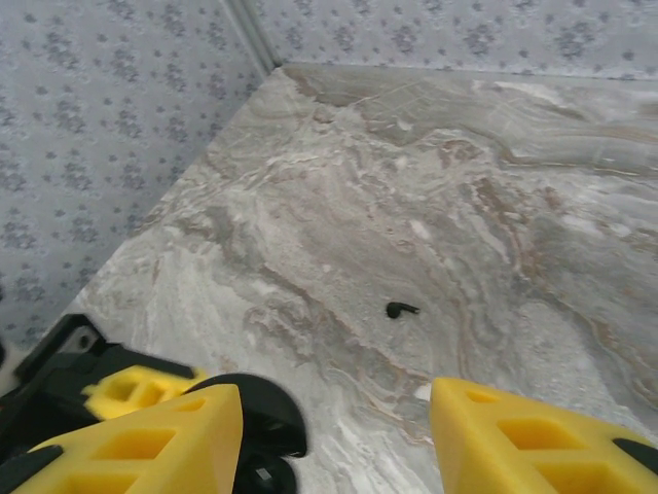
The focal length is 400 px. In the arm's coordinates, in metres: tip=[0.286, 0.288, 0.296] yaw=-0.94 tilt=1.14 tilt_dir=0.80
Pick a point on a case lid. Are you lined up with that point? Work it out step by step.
Case lid: at (262, 407)
Going straight down, the gripper lands: below the picture
Offset right in the picture ≈ -0.036 m
Offset up in the picture ≈ 0.010 m
Picture right, in the arm's axes = (cos(yaw), sin(yaw)) = (cos(-0.94), sin(-0.94)) = (0.590, -0.808)
Picture up, in the arm's axes = (-sin(yaw), cos(yaw)) = (0.808, 0.590)
Move = offset right × picture right + offset up × picture up = -0.036 × (0.590, -0.808) + 0.010 × (0.808, 0.590) = (-0.013, 0.035) m
New position = tip + move = (0.286, 0.288) + (-0.013, 0.035) = (0.273, 0.323) m
Length of the move = √((-0.013)² + 0.035²) = 0.037 m
Lined up (within 0.02 m)? 0.037 ≥ 0.02, so no
